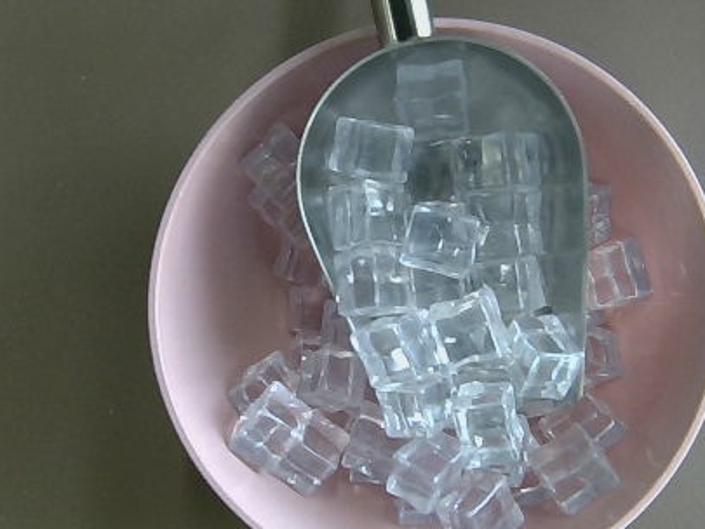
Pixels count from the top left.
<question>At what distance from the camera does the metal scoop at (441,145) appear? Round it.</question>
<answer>0.29 m.</answer>
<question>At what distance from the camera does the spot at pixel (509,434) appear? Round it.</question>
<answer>0.28 m.</answer>
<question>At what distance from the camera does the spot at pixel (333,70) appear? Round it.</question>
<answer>0.29 m.</answer>
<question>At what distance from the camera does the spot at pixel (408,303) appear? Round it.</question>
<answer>0.29 m.</answer>
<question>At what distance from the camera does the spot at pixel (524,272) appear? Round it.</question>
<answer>0.28 m.</answer>
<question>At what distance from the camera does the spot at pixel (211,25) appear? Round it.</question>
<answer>0.39 m.</answer>
